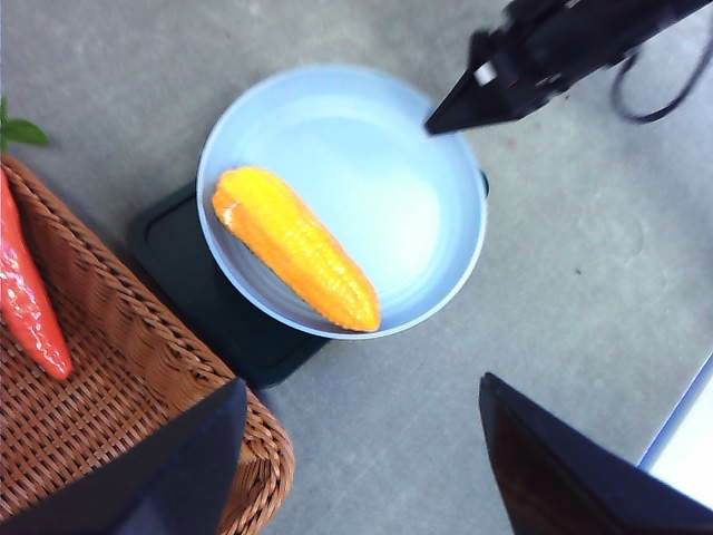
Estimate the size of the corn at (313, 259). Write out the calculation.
Actual size ~ 14.6 cm
Opposite edges: (222, 174), (380, 321)
Size in pixels = sqrt((380 - 222)**2 + (321 - 174)**2) = 216 px
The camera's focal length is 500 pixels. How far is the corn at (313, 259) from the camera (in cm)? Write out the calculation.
Depth = focal length * actual size / size in pixels = 500 * 14.6 / 216 = 33.8 cm
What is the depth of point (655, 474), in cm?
39.0
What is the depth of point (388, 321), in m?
0.36
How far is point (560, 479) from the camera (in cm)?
8.1
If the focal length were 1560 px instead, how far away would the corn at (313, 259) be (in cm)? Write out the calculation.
Depth = focal length * actual size / size in pixels = 1560 * 14.6 / 216 = 105.4 cm
